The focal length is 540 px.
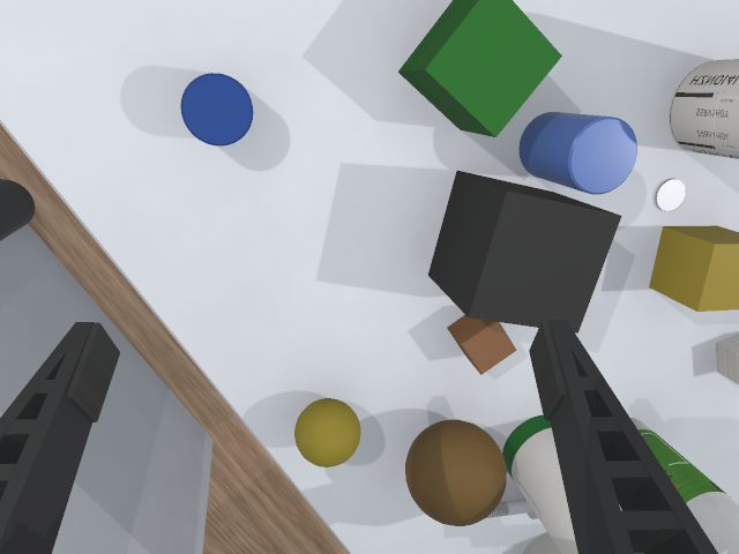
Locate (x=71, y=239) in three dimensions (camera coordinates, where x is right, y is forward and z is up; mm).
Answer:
(-549, 988, 69)

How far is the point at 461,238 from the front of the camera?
287 millimetres

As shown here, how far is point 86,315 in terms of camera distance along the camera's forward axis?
0.976m

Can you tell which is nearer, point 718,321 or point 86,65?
point 86,65

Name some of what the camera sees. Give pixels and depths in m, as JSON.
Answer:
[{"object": "cube", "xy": [520, 252], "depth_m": 0.260}, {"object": "coin", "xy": [670, 194], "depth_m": 0.340}, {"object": "block", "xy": [480, 64], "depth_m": 0.243}, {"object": "cylinder", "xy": [216, 109], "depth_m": 0.244}, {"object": "ball", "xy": [327, 433], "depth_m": 0.304}]

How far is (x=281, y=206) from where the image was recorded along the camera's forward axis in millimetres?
292

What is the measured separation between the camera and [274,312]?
1.023ft

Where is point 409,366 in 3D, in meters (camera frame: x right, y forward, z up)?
(0.025, 0.344, -0.057)

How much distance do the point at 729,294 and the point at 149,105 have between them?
0.344m

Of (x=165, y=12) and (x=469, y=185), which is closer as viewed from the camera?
(x=165, y=12)

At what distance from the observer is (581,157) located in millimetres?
262

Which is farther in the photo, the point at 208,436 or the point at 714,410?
the point at 208,436

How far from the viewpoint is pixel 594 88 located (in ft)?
1.010

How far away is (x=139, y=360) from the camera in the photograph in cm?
107.1

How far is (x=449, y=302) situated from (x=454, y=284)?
49 millimetres

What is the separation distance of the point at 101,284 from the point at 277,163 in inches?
34.57

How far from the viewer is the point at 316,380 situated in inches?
13.10
